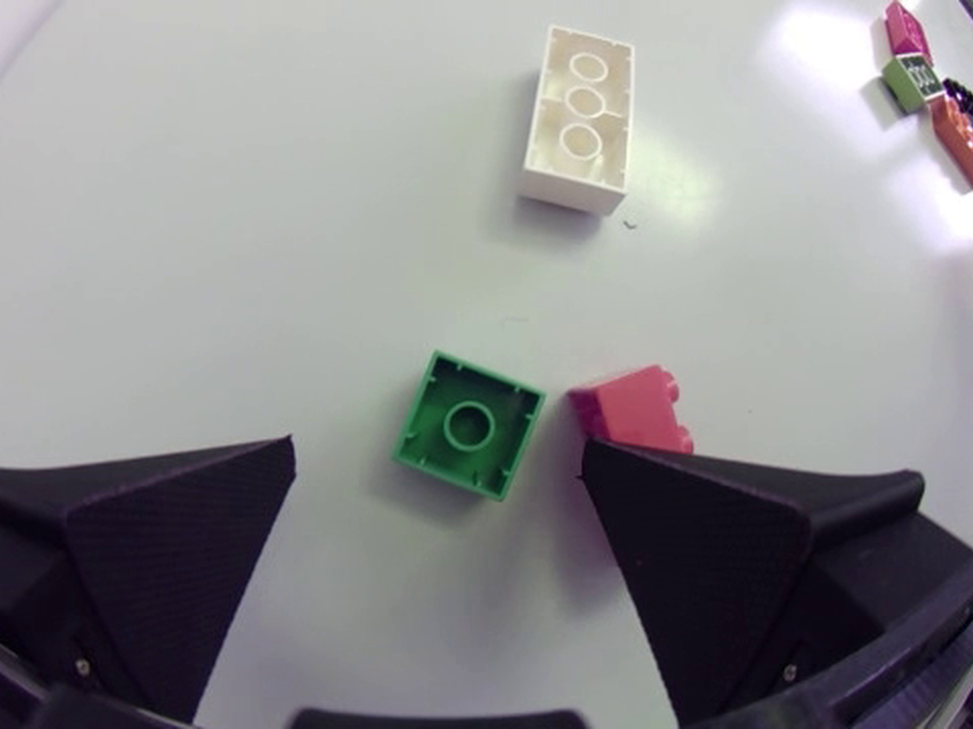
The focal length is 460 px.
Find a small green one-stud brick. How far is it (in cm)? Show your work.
Position in the image: (471, 418)
Edges: (414, 404), (523, 448)
Size in the image = sqrt((523 - 414)^2 + (448 - 404)^2) = 118 px
Actual size ≈ 3.1 cm
Distance from the camera = focal length * actual size / size in the image = 460 * 3.1 / 118 = 12.1 cm
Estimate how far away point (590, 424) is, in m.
0.12
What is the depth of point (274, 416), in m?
0.14
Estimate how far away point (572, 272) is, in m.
0.14
